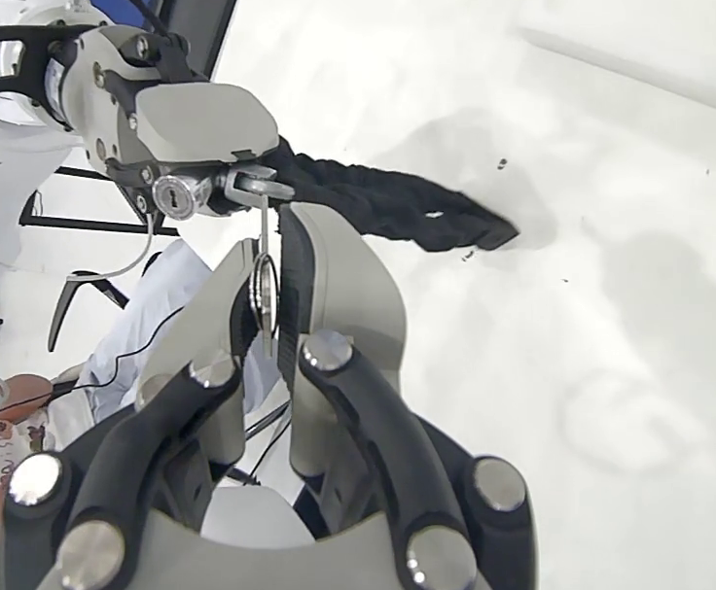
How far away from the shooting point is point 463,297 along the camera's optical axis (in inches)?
17.02

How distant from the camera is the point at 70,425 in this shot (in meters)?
0.87

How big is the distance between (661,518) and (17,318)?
434.9 centimetres

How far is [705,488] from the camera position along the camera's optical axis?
1.092 feet

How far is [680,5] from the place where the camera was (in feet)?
0.96

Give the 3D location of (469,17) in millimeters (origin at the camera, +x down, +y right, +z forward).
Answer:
(-253, 102, 411)

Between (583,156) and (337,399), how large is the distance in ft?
1.17

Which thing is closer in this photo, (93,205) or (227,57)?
(227,57)

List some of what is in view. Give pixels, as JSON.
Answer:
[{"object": "key", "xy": [264, 231]}]

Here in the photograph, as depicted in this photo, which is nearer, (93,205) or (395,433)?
(395,433)

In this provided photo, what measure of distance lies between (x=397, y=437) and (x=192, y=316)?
0.05m

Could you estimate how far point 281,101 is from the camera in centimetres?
56.7

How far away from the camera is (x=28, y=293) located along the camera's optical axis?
132.18 inches

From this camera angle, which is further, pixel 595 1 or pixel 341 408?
pixel 595 1

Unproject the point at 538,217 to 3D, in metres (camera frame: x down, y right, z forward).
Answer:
(-0.063, 0.142, 0.389)

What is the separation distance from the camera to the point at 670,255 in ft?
1.11

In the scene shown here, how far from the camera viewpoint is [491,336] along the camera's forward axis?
1.373ft

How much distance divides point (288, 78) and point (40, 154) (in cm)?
32.9
